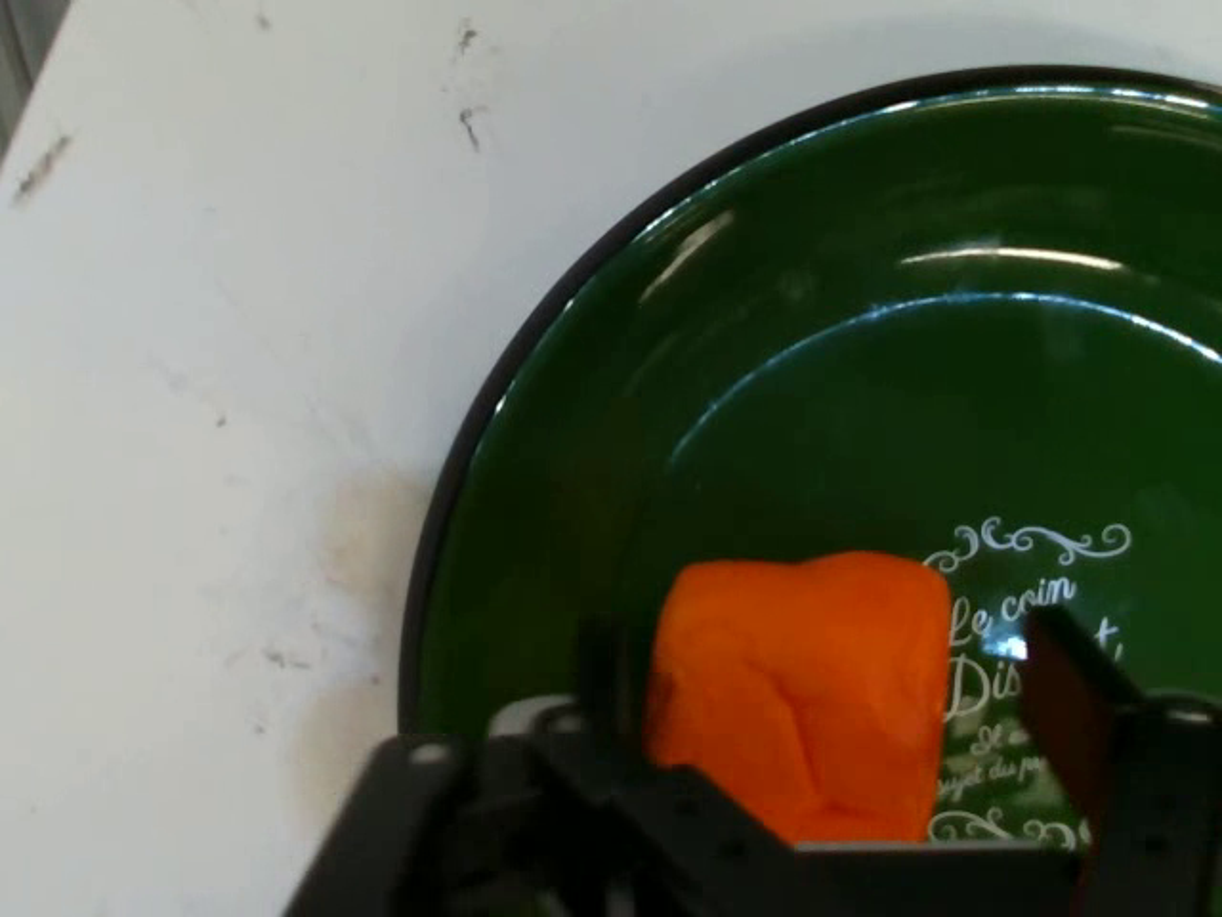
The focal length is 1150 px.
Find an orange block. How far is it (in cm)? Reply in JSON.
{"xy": [799, 673], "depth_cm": 17.8}
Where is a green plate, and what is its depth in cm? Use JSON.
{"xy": [913, 325], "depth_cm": 23.0}
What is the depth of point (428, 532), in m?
0.214
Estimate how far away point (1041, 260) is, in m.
0.227
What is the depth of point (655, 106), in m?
0.250
